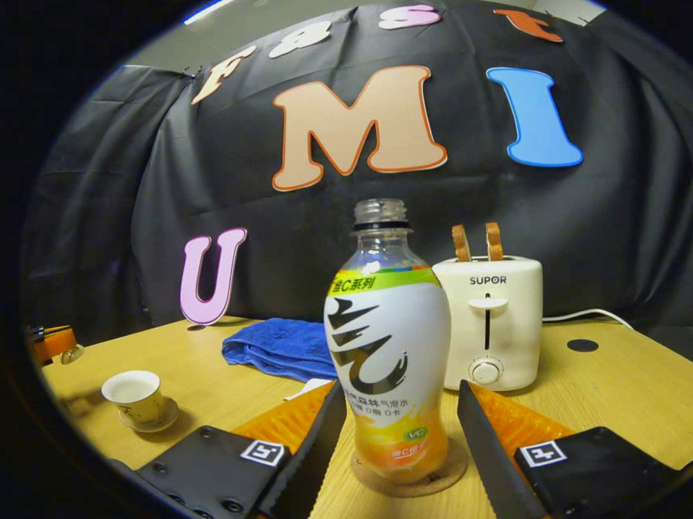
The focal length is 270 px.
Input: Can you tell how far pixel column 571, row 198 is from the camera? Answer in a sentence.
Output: It's roughly 14.4 in from the lens.
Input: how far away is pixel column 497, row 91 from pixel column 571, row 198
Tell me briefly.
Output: About 12.8 in.
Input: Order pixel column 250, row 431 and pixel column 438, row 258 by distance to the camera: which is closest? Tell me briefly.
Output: Going with pixel column 250, row 431.
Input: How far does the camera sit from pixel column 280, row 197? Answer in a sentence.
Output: That's 25.1 in.
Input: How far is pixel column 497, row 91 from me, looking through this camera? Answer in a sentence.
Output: That's 15.6 in.
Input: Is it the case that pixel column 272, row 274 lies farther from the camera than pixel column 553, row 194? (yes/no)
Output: Yes.
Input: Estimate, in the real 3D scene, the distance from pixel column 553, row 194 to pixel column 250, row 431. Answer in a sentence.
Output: It comes to 23.5 in.
